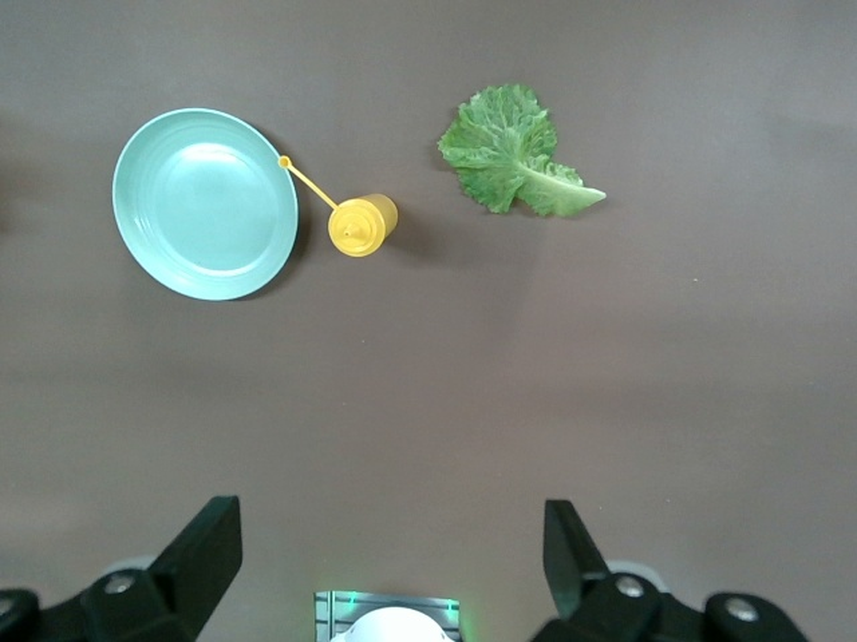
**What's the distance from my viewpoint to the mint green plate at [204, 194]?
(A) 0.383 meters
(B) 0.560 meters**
B

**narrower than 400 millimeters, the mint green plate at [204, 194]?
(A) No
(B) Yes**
B

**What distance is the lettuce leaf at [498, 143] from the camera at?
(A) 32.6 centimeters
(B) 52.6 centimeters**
B

